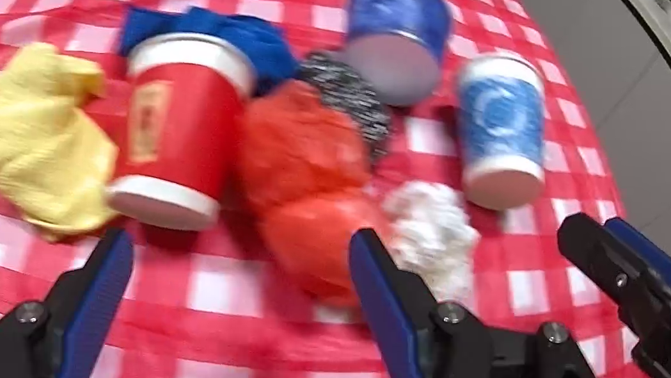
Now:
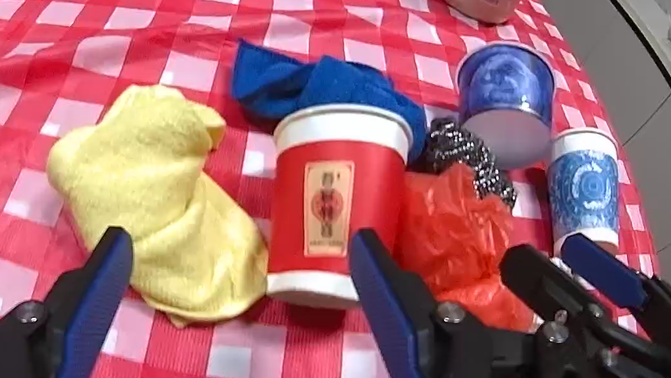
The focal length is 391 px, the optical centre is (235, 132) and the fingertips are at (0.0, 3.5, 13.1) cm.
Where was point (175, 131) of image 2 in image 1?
[44, 74]
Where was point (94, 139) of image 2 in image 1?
out of view
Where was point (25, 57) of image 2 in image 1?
out of view
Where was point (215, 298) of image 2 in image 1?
[73, 212]
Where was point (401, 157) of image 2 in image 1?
[229, 78]
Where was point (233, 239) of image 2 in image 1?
[98, 166]
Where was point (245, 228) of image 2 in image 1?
[109, 157]
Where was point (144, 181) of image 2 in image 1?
[17, 114]
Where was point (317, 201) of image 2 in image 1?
[139, 117]
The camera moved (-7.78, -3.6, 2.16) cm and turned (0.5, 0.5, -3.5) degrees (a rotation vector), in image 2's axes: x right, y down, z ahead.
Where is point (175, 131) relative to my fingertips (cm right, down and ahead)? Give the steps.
In image 1: (44, 74)
Lens distortion: too large to triangulate
Depth ≈ 17.3 cm
Right of the camera = (x - centre x) · depth / focal length = (175 - 235) · 17.3 / 391 = -2.7 cm
Down from the camera = (y - centre y) · depth / focal length = (131 - 132) · 17.3 / 391 = 0.0 cm
From the fingertips = (right, down, depth) - fingertips = (-2.7, 0.0, 17.3) - (0.0, 3.5, 13.1) = (-2.7, -3.5, 4.2) cm
Between the fingers? no
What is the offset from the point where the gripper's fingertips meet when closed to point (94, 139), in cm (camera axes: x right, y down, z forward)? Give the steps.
In image 1: out of view, so can't triangulate
Depth ≈ 16.5 cm
Right of the camera ≈ -6.3 cm
Down from the camera ≈ 0.3 cm
From the fingertips = (right, down, depth) - fingertips = (-6.3, 0.3, 16.5) - (0.0, 3.5, 13.1) = (-6.3, -3.2, 3.4) cm
Between the fingers? no
